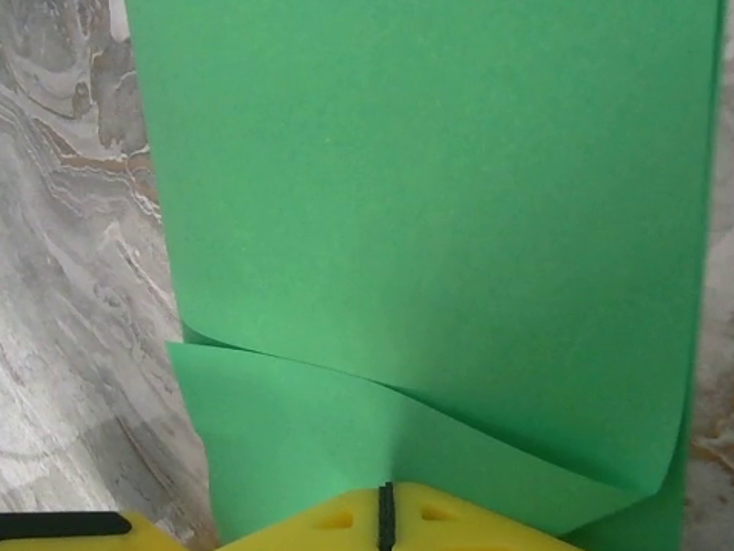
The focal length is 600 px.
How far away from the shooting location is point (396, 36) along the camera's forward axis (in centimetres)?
7.2

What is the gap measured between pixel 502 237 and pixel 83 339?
0.14m

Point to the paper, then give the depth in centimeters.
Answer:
(426, 151), 7.4 centimeters

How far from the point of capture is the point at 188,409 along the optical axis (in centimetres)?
13.0

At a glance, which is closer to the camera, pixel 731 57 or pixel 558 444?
pixel 731 57

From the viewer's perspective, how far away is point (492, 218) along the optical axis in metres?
0.07

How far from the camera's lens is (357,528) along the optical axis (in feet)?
0.24

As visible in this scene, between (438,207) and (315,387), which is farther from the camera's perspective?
(315,387)

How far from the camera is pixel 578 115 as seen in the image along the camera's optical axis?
0.199ft

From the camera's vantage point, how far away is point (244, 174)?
0.10 meters

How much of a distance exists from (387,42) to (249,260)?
45 mm

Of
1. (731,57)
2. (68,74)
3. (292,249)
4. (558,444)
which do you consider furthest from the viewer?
(68,74)

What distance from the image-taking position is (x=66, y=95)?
137 mm

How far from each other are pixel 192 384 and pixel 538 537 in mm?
80

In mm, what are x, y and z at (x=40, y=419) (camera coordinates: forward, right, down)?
(216, -117, 52)

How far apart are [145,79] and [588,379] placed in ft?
0.31

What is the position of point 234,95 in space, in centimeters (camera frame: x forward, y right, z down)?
(9.5, -2.1, -2.8)

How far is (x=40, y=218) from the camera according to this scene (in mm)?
166
